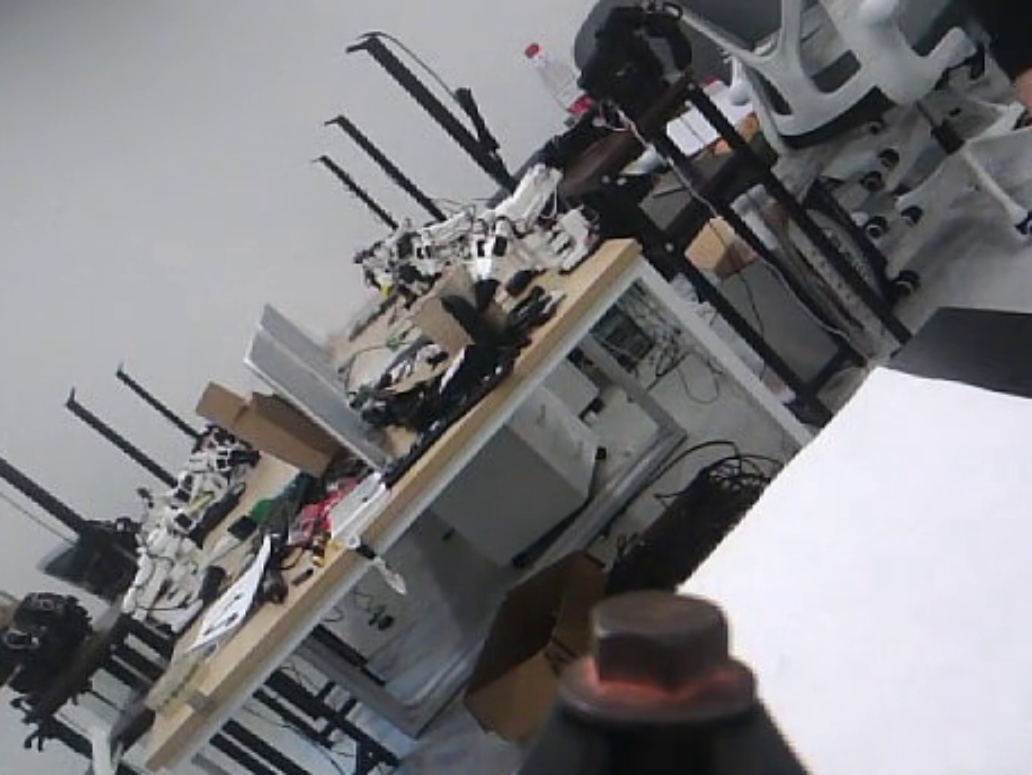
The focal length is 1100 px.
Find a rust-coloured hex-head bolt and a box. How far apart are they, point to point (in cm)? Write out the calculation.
Rust-coloured hex-head bolt: pixel (663, 665), depth ≈ 10.4 cm
Box: pixel (537, 636), depth ≈ 239.4 cm
Difference across the image ≈ 43.9 cm
Depth difference = 239.4 − 10.4 = 229.0 cm
Distance = √(difference across the image² + depth difference²) = √(43.9² + 229.0²) = 233.2 cm
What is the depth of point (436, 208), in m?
3.398
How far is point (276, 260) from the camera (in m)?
4.611
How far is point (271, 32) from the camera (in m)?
4.389
